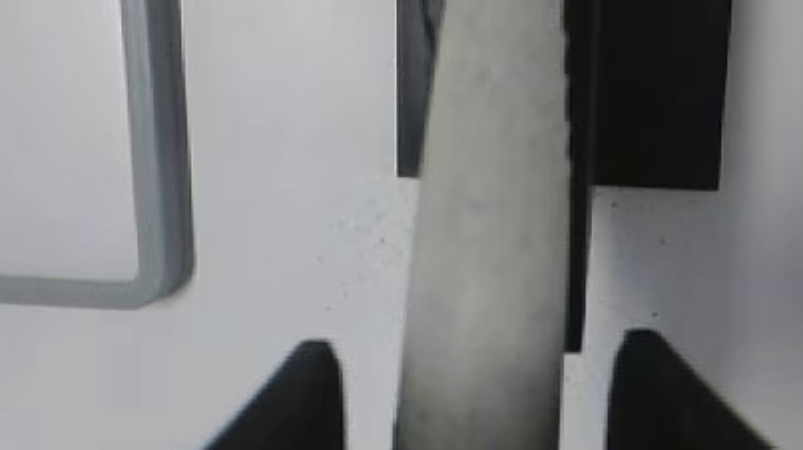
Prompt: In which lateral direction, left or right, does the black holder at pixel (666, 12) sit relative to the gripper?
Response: right

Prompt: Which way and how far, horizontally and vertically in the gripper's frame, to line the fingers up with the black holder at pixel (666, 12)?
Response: 4.6 centimeters to the right, then 2.2 centimeters up

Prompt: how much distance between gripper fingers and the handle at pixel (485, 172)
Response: 3.6 centimeters

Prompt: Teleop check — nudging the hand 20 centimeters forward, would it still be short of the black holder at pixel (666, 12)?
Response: no

